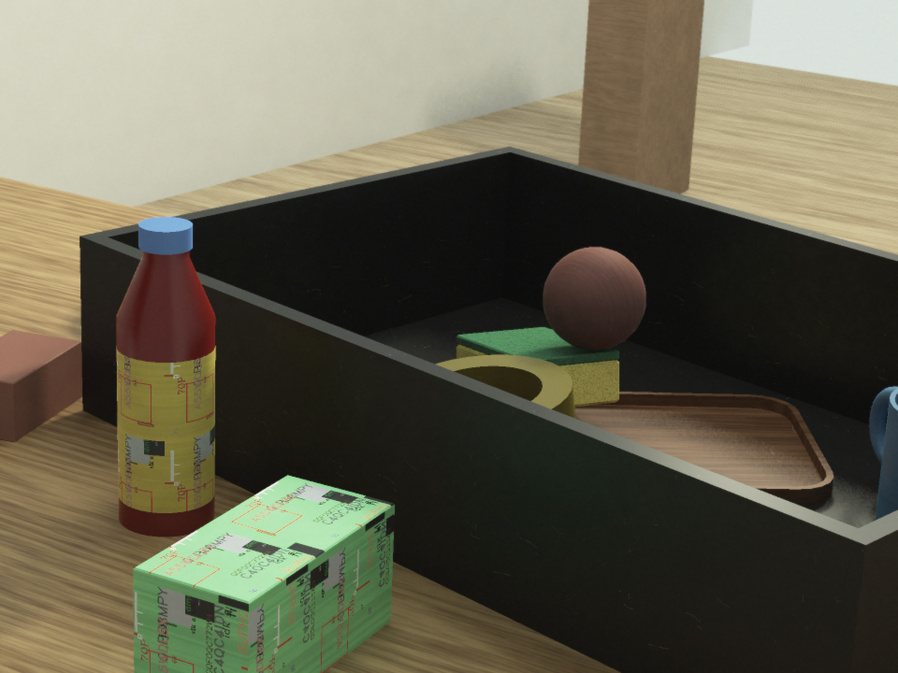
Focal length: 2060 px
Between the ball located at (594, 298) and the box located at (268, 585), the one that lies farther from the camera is the ball.
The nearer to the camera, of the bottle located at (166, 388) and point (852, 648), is point (852, 648).
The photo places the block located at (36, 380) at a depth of 1.31 m.
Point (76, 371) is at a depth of 1.37 m.
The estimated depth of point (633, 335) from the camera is 1.52 m.
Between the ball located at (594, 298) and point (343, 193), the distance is 0.24 m.
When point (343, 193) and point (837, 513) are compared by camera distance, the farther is point (343, 193).
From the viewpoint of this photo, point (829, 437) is 1.36 m away.
